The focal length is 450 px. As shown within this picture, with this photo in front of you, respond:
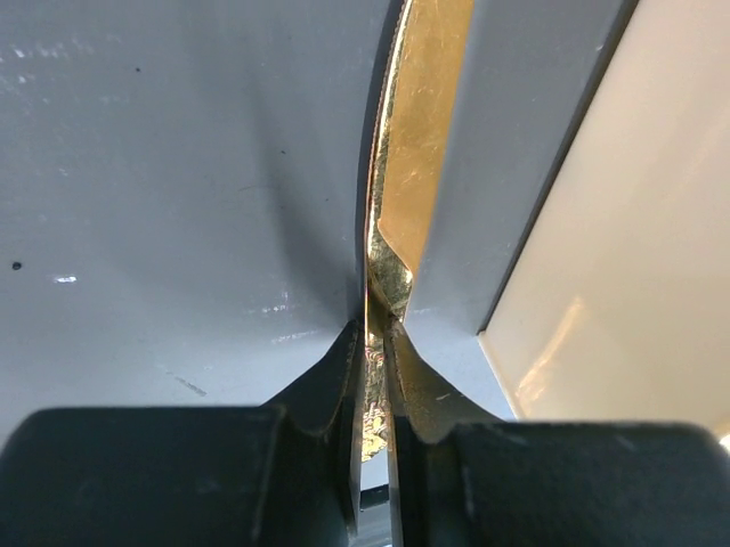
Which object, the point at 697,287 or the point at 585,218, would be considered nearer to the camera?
the point at 697,287

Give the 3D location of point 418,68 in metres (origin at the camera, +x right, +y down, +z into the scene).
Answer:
(0.009, -0.041, 0.089)

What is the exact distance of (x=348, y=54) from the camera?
8.4 centimetres

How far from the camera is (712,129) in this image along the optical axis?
7.9 cm

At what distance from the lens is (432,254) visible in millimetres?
134

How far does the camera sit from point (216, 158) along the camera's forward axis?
3.62 inches

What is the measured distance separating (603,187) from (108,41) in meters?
0.11

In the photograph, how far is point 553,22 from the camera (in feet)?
0.29

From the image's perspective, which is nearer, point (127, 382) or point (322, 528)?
point (322, 528)

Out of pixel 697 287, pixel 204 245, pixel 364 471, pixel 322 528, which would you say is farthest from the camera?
pixel 364 471

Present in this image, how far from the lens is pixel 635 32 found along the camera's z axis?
0.300 feet

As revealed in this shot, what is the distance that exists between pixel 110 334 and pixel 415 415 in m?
0.09

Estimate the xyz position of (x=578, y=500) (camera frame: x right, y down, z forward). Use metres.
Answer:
(0.014, 0.015, 0.030)

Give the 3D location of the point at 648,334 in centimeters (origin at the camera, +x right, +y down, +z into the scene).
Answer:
(6.3, 1.4, 9.9)

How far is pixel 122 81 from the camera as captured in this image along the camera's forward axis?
0.251ft

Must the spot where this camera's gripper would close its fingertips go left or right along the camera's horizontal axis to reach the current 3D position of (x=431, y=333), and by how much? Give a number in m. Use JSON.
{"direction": "right", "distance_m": 0.022}

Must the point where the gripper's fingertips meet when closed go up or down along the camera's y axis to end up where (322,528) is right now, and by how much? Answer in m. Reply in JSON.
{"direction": "down", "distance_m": 0.017}

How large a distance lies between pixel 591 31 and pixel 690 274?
0.06 metres

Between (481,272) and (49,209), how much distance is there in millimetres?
118

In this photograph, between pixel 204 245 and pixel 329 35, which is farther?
pixel 204 245

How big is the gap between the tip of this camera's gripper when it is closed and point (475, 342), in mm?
53

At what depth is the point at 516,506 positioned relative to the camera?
1.17 inches

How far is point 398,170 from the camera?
106mm

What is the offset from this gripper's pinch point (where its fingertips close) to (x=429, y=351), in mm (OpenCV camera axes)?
(22, 11, 27)

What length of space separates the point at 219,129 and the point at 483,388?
17.8cm

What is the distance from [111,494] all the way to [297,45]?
7.5 cm

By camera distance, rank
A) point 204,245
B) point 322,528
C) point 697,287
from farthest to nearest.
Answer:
point 204,245 > point 697,287 > point 322,528
